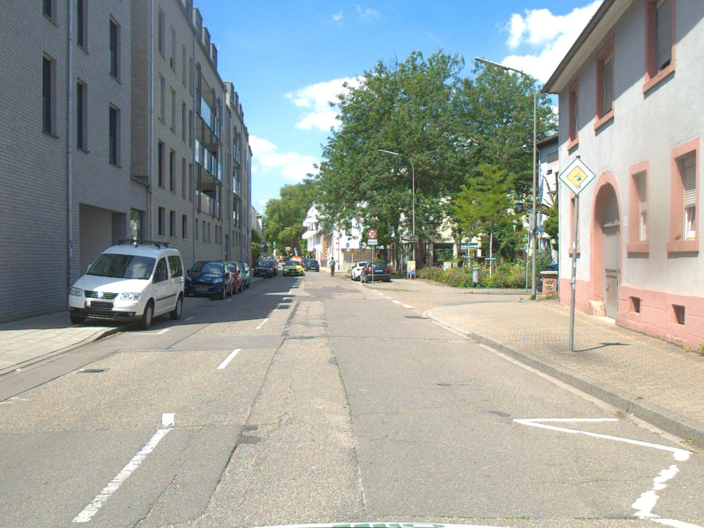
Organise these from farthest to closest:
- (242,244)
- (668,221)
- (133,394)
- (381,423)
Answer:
(242,244)
(668,221)
(133,394)
(381,423)

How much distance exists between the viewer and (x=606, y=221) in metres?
18.2

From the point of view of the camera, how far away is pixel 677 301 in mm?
12117

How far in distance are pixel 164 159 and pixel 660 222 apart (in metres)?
25.1

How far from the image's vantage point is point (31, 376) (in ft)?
32.5

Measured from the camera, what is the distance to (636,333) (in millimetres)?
13846

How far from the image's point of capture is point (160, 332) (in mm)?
15739

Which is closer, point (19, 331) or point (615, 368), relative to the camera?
point (615, 368)

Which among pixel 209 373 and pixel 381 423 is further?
pixel 209 373

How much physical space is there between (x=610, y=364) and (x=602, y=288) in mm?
9252

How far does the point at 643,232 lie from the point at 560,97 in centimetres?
923

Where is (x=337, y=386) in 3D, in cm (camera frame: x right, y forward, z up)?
(-18, 866, -142)

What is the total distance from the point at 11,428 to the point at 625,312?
12.5 metres

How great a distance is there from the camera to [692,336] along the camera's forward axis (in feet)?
37.2

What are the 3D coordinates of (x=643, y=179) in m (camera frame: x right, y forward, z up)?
(6.10, 14.87, 1.69)

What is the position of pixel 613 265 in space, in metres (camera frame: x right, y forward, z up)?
(6.59, 17.92, -0.02)

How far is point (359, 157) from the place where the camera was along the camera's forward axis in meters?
55.9

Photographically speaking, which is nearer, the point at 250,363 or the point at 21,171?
the point at 250,363

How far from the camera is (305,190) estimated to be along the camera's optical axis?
62.7m

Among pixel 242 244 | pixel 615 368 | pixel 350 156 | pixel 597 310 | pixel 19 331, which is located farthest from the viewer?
pixel 242 244

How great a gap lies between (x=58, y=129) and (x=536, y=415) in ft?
53.5

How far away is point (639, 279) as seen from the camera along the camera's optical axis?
47.5ft

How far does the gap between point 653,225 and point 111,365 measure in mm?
10132
